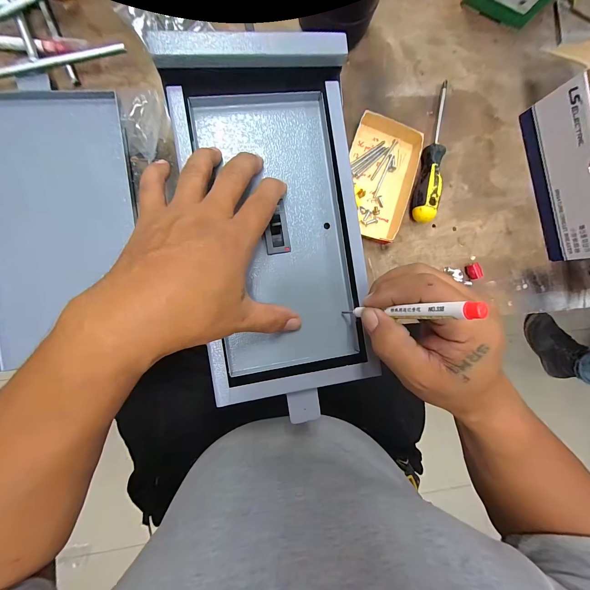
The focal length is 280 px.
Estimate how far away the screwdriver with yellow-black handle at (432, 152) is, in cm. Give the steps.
Opposite edges: (447, 83), (417, 223)
Actual span ≈ 18.8 cm
Span in the image = √((447 − 417)² + (223 − 83)²) = 143 px
Depth = focal length × actual span ÷ span in the image = 280 × 18.8 ÷ 143 = 36.8 cm
